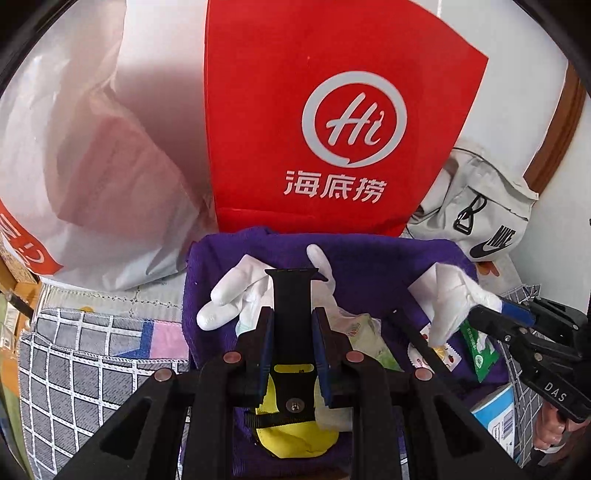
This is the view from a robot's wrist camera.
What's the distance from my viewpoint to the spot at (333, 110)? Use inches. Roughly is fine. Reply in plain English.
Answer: Looking through the camera, the spot at (333, 110) is about 5 inches away.
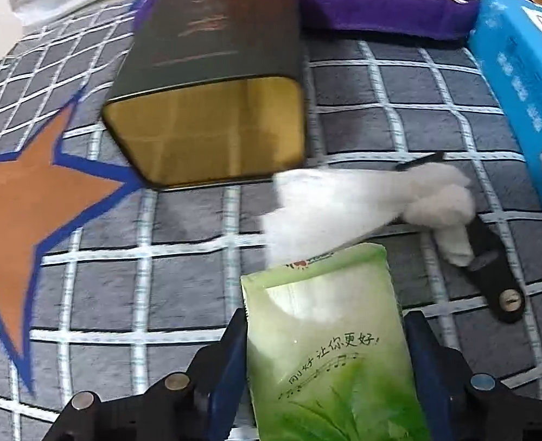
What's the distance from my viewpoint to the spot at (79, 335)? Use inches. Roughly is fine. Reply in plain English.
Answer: Looking through the camera, the spot at (79, 335) is about 5 inches away.
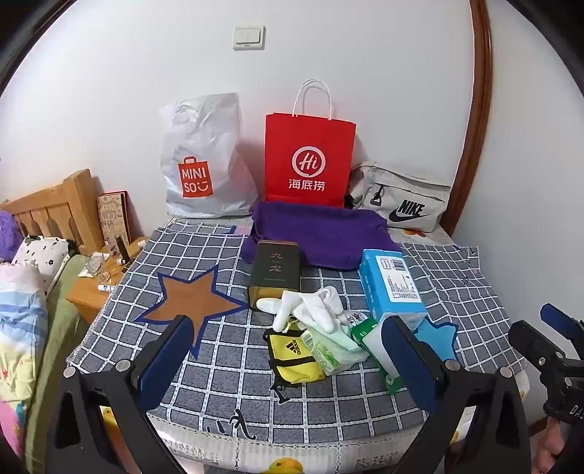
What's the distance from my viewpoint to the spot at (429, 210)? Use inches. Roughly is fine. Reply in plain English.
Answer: Looking through the camera, the spot at (429, 210) is about 23 inches away.
